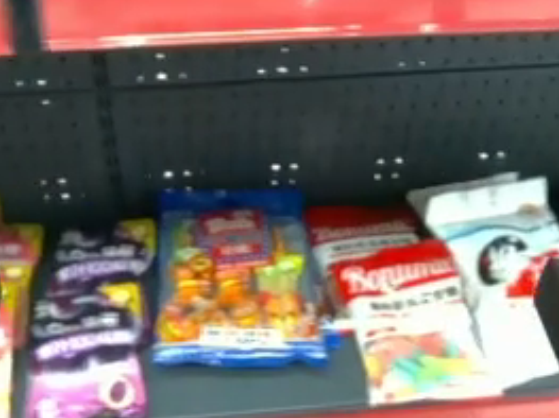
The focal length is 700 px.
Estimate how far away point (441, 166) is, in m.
0.80
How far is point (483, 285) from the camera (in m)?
0.68
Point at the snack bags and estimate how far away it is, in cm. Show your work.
Pixel: (222, 281)
Edges: (160, 277), (311, 277)
Size in pixels = 311 − 160 = 151 px
Real size ≈ 15.0 cm
Depth = focal length × real size ÷ size in pixels = 700 × 15.0 ÷ 151 = 69.5 cm
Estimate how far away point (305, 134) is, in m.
0.75
